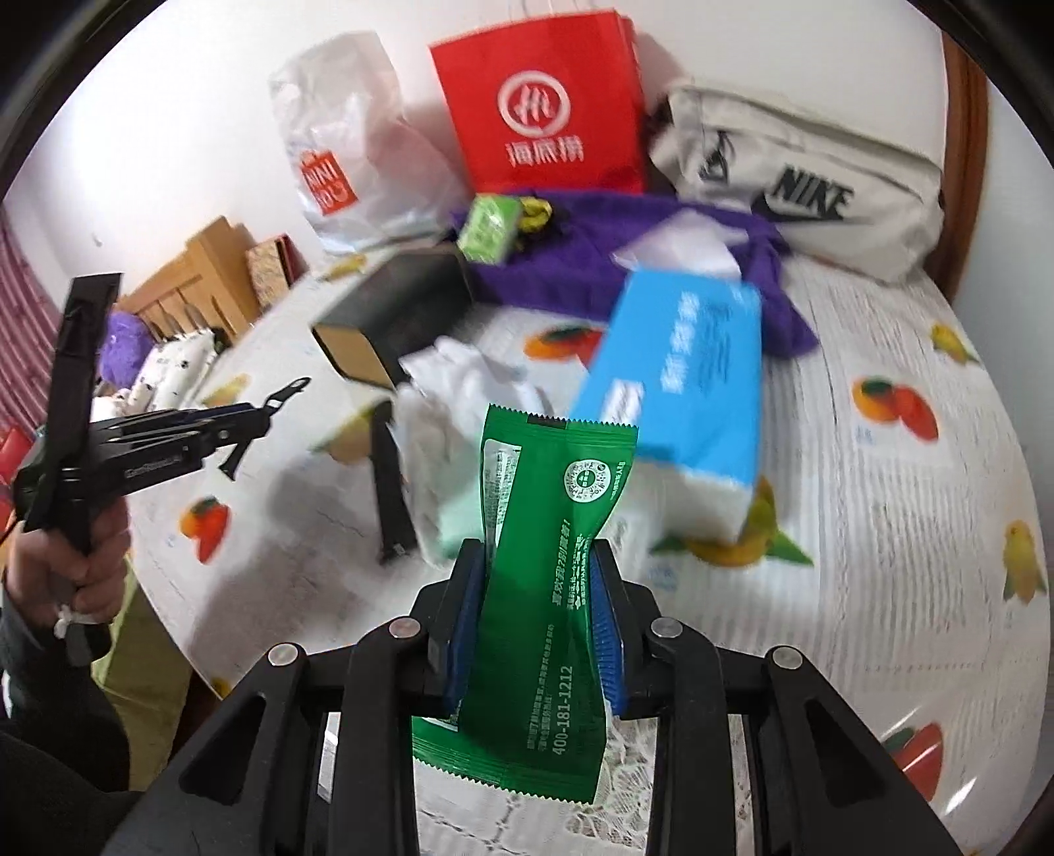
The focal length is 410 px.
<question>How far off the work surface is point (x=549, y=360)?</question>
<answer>0.0 centimetres</answer>
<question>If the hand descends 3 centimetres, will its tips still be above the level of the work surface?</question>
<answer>yes</answer>
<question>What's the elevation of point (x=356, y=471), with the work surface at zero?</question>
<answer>0.0 centimetres</answer>
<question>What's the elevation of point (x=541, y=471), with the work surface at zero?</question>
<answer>8.1 centimetres</answer>
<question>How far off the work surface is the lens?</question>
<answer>18.9 centimetres</answer>
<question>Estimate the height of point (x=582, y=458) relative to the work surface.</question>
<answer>7.7 centimetres</answer>
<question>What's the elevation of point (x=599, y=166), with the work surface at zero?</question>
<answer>6.8 centimetres</answer>
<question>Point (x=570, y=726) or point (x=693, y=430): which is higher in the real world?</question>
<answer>point (x=570, y=726)</answer>
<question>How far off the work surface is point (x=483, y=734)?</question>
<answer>8.3 centimetres</answer>
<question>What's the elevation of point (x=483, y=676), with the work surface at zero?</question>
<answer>8.5 centimetres</answer>
